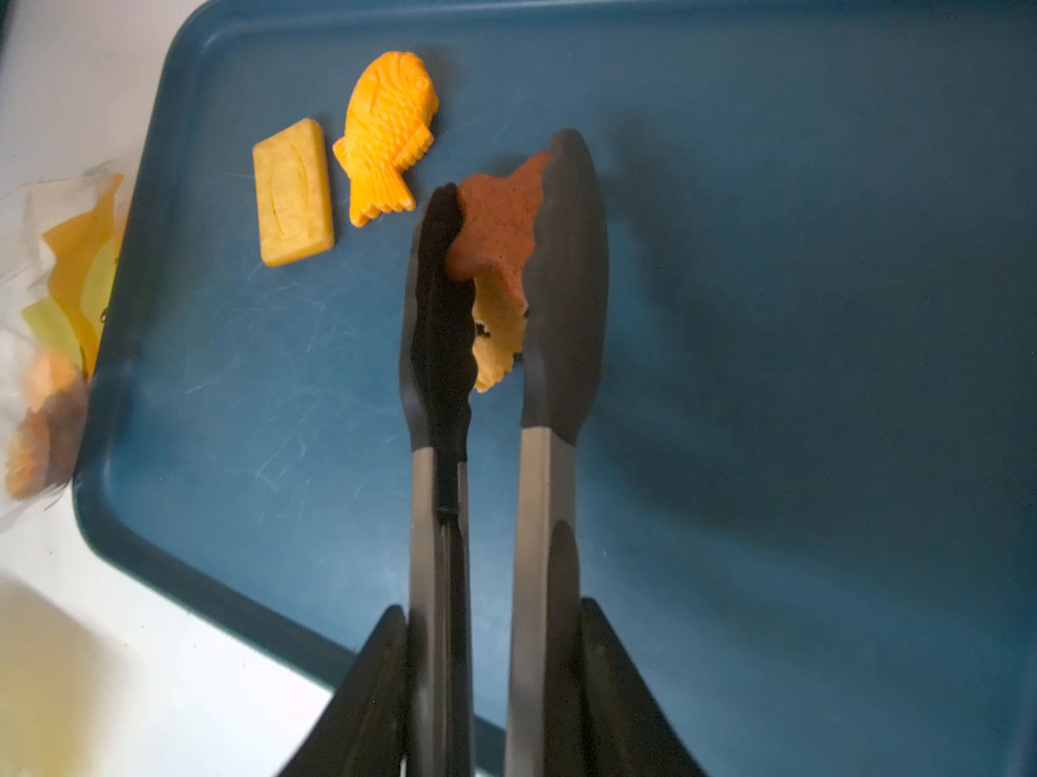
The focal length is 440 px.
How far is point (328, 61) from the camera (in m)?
0.202
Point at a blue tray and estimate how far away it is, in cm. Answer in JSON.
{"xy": [838, 446], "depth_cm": 13.1}
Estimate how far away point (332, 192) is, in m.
0.194
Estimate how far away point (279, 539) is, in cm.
18.9
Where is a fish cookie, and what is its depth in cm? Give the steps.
Position in the image: (393, 103)
Opposite edges: (345, 129), (426, 151)
Apparent span = √((426 - 345)² + (151 - 129)²) = 84 px
Actual span ≈ 3.4 cm
Distance = focal length × actual span / apparent span = 440 × 3.4 / 84 = 17.8 cm
